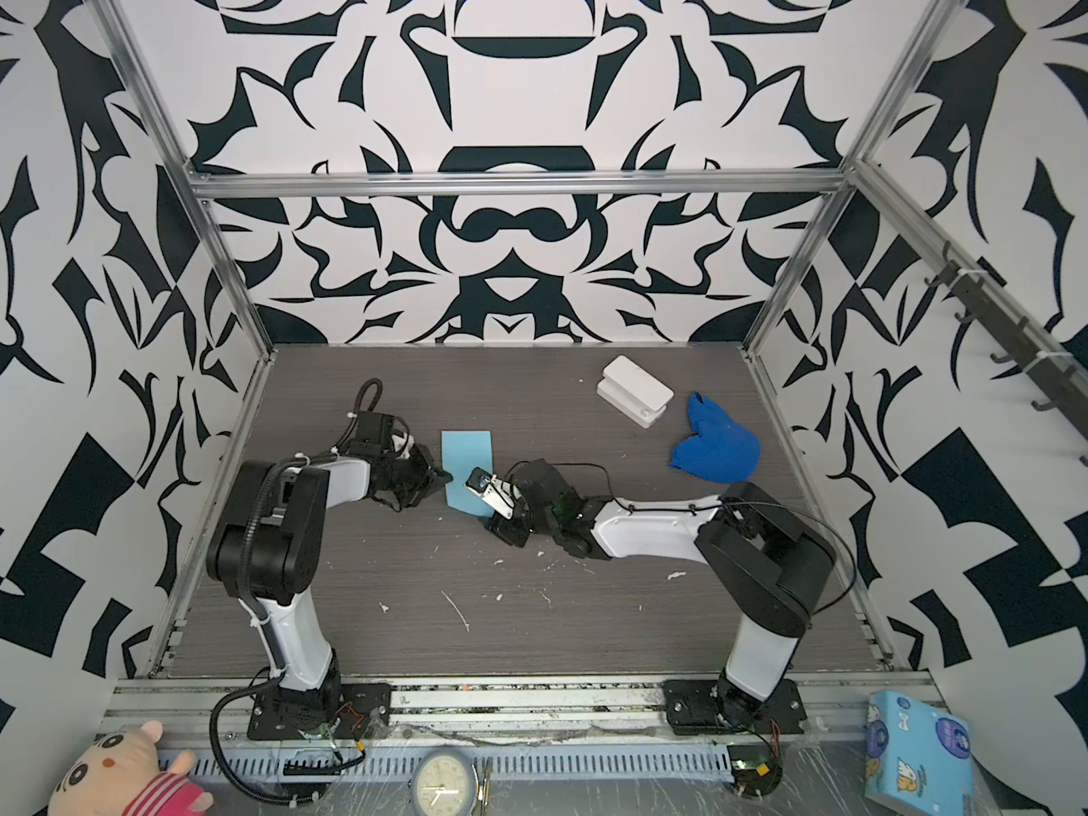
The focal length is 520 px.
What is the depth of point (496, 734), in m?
0.743
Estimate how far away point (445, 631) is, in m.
0.839
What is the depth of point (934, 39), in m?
0.772
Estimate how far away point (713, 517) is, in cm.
53.1
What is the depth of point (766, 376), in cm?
125.4
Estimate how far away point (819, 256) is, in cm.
105.7
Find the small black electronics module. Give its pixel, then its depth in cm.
(755, 770), 71.7 cm
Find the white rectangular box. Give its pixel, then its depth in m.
(636, 393), 1.071 m
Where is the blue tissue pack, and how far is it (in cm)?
(919, 756), 67.5 cm
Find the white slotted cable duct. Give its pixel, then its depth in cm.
(315, 763), 74.2 cm
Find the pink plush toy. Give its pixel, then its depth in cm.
(126, 772), 64.5 cm
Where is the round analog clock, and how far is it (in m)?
(441, 782), 0.663 m
